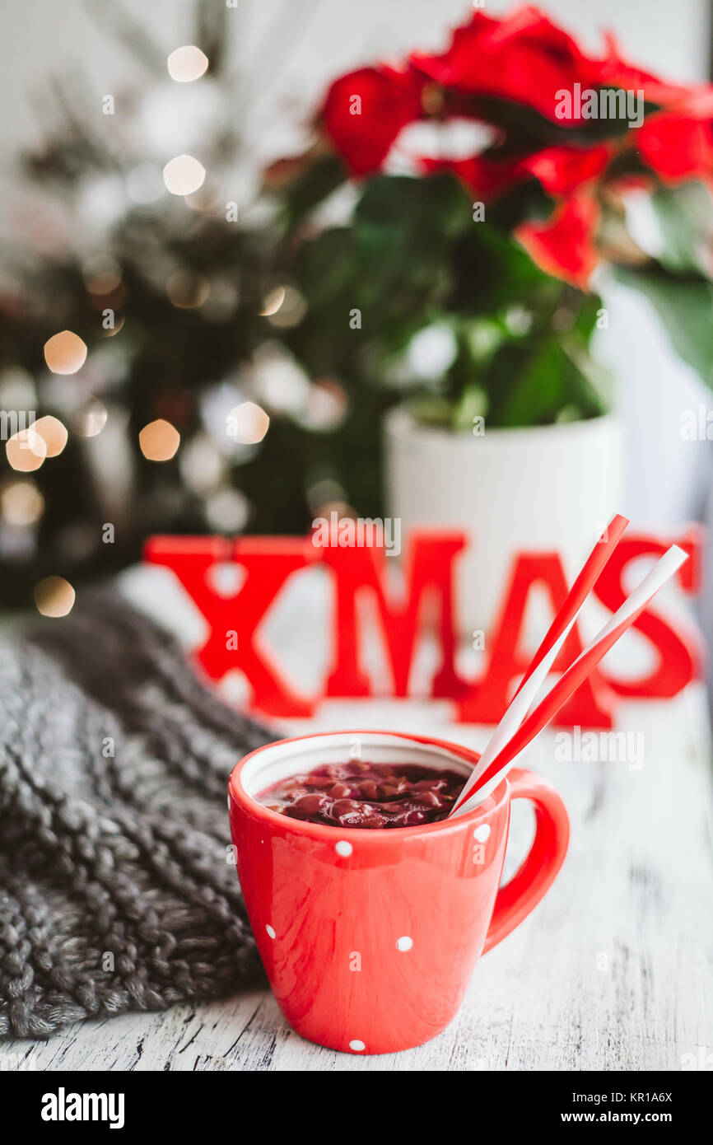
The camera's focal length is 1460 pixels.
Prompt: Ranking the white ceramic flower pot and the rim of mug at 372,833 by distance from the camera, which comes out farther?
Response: white ceramic flower pot

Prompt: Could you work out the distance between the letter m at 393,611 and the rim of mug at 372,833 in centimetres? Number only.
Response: 28.0

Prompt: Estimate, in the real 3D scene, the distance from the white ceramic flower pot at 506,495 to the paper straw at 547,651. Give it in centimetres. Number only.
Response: 30.0

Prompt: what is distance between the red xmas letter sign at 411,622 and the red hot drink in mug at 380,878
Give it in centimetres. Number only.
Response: 28.0

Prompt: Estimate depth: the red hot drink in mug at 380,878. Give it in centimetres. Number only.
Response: 45.2

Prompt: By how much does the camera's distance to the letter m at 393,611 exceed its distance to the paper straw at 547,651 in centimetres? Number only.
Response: 25.7

